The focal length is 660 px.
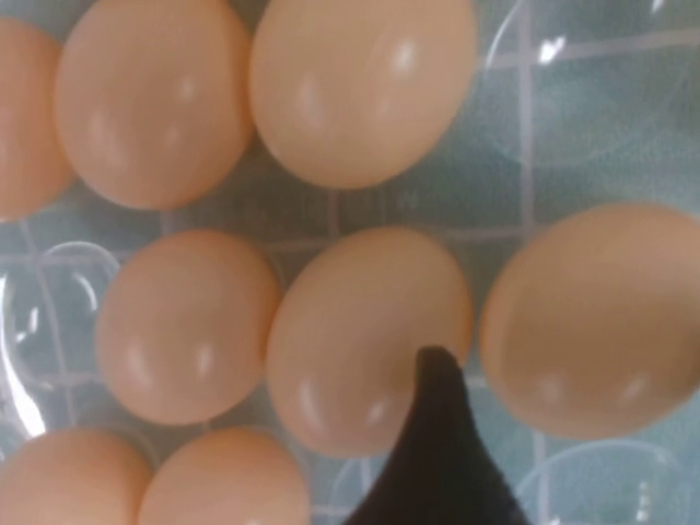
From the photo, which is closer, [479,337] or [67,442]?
[479,337]

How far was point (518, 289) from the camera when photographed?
129mm

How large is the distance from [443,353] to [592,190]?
6.4 centimetres

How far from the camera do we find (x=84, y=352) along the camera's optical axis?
8.09 inches

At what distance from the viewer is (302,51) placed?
5.05 inches

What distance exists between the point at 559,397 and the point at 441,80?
6.6 centimetres

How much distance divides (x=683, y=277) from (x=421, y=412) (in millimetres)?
62

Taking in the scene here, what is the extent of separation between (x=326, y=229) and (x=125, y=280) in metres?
0.05

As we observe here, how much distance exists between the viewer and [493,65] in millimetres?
150

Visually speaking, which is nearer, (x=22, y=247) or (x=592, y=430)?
(x=592, y=430)

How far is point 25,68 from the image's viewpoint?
15.5cm

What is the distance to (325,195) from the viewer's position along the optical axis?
170mm

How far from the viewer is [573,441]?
6.62 inches

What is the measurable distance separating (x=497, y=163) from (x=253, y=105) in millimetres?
58

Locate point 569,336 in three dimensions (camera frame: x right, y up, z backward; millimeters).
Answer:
(43, -12, -124)

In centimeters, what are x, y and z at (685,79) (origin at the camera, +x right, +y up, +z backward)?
(7.2, 4.0, -14.0)

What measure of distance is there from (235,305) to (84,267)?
0.235 feet

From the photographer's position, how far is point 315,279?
0.467ft

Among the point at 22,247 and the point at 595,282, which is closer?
the point at 595,282

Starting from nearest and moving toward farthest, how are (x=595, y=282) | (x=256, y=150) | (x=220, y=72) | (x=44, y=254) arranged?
1. (x=595, y=282)
2. (x=220, y=72)
3. (x=256, y=150)
4. (x=44, y=254)

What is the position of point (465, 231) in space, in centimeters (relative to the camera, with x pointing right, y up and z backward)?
(3.0, 1.0, -16.2)

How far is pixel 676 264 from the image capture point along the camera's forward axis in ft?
0.40

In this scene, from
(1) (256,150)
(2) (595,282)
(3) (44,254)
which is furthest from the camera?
(3) (44,254)
